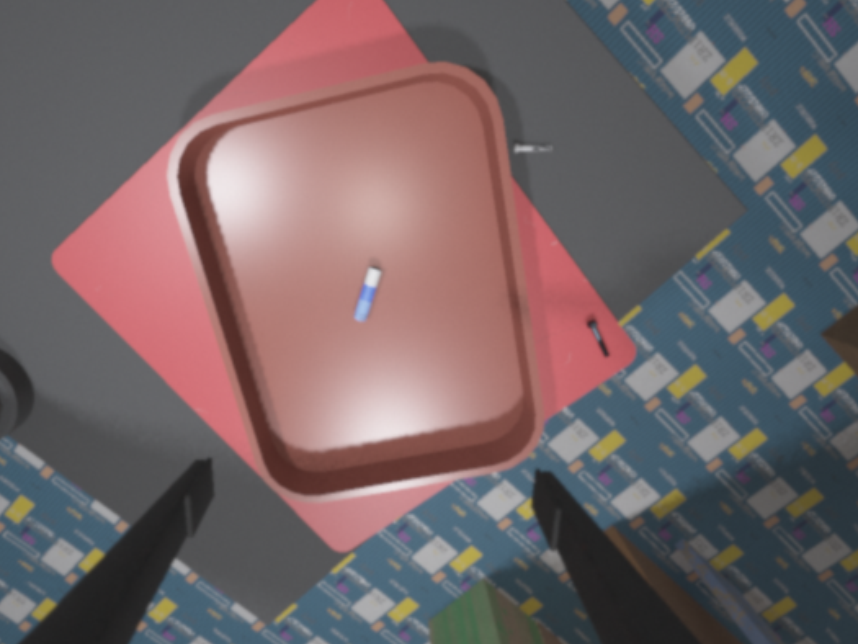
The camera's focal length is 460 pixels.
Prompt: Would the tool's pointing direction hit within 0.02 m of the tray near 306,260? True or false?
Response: false

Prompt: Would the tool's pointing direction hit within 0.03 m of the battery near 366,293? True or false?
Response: true

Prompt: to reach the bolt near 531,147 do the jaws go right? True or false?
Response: true

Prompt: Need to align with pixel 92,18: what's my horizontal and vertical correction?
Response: Go 0.208 m left and 0.192 m up.

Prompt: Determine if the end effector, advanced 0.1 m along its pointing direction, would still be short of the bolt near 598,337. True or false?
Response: true

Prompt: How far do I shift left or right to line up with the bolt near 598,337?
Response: Approximately 0.181 m right.

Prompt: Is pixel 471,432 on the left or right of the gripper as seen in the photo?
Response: Right, judging by the image.

